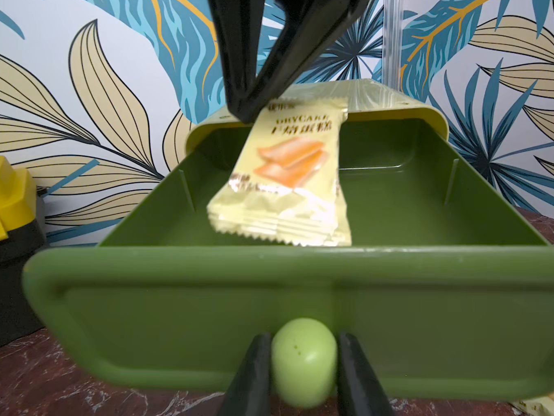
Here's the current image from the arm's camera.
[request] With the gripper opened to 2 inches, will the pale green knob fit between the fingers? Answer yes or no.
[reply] Yes.
